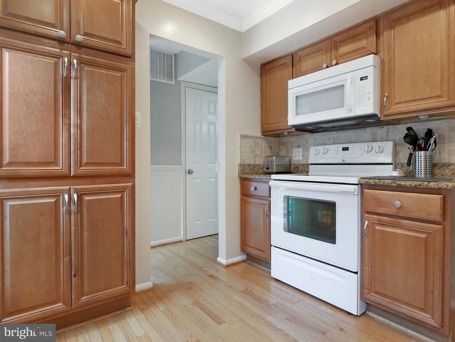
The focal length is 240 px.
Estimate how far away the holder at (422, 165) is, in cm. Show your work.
Edge pixels: (422, 150), (422, 177)
True size: about 18.6 cm
Size in pixels = 177 - 150 = 27 px
Distance from the camera = focal length * true size / size in pixels = 240 * 18.6 / 27 = 165.3 cm
